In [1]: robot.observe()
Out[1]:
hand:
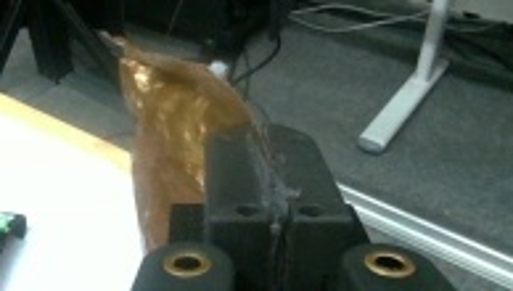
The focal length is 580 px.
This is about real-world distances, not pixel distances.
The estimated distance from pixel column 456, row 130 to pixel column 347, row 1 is 0.8 m.
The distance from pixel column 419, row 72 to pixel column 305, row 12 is 0.6 m.
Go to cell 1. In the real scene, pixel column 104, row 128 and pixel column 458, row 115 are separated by 1.0 m, point to point.
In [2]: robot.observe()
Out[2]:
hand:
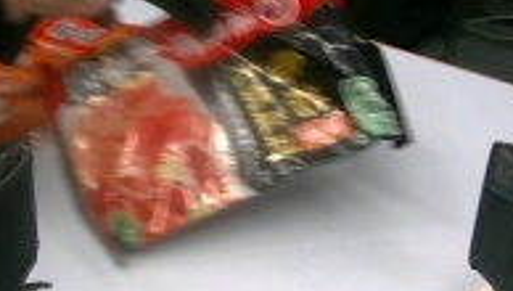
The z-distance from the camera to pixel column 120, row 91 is 0.4 m.
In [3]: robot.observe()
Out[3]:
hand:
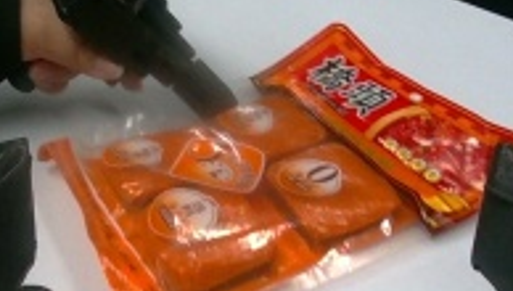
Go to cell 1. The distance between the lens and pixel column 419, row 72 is 1.7 m.
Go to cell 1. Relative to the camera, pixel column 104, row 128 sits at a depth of 1.6 m.
